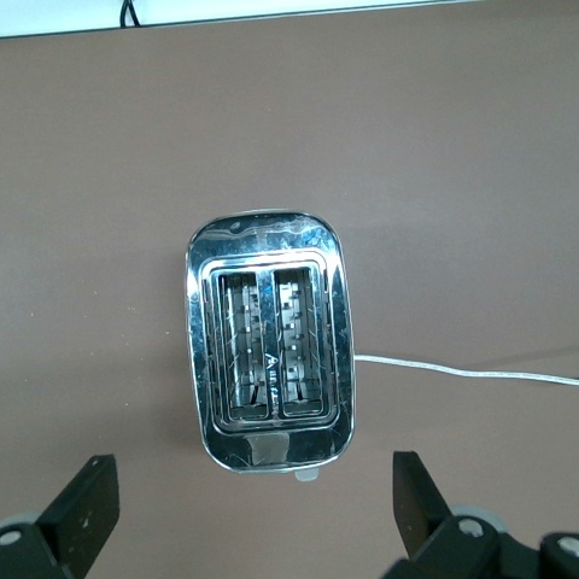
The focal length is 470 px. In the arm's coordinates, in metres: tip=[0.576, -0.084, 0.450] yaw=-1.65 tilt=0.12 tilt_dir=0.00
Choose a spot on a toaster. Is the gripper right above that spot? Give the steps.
Toaster: at (269, 350)
Spot straight below the gripper: (275, 355)
Error right in the picture ≈ -0.006 m
Error up in the picture ≈ 0.005 m
Picture right, in the arm's axes = (cos(yaw), sin(yaw)) = (cos(-1.65), sin(-1.65)) = (-0.079, -0.997)
Picture up, in the arm's axes = (-sin(yaw), cos(yaw)) = (0.997, -0.079)
Move = error right × picture right + error up × picture up = -0.006 × (-0.079, -0.997) + 0.005 × (0.997, -0.079) = (0.005, 0.006) m
New position = tip + move = (0.576, -0.084) + (0.005, 0.006) = (0.581, -0.078) m
Distance to move = √(0.005² + 0.006²) = 0.008 m
Lined up (within 0.02 m)? 0.008 < 0.02, so yes
